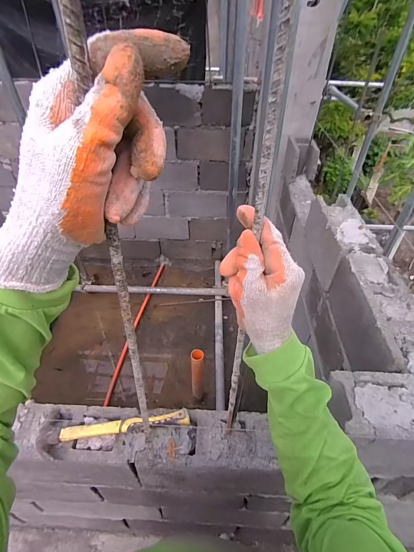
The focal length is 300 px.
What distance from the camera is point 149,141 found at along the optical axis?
7.92 inches

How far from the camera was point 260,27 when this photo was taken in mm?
1146

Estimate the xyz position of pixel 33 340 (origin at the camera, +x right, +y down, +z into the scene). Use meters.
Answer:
(-0.162, 0.060, 0.283)

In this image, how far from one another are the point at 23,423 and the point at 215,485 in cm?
47.5

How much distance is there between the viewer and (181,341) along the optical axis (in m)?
1.896

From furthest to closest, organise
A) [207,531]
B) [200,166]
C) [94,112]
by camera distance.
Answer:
[200,166]
[207,531]
[94,112]

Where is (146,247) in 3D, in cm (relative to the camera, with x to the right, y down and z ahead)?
(-45.5, -21.7, 227.8)

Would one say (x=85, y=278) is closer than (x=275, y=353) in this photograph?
No

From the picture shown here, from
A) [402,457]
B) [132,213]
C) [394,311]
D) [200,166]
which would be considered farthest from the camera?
[200,166]

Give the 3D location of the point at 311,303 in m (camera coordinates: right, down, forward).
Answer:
(0.395, 0.104, 1.139)

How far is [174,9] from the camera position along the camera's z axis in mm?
1850

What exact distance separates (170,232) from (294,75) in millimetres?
1197

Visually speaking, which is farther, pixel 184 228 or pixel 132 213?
pixel 184 228

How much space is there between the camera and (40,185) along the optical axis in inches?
7.18

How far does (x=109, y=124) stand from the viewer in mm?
172

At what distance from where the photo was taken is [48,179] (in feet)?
0.586

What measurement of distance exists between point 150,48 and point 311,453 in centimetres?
40.7

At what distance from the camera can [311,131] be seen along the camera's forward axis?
1517mm

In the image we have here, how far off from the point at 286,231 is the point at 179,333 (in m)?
0.906

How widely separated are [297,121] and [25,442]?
67.22 inches

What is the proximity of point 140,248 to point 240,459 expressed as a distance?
183.0 cm

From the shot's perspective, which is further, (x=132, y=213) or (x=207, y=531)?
(x=207, y=531)

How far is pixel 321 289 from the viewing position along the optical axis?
1036 mm
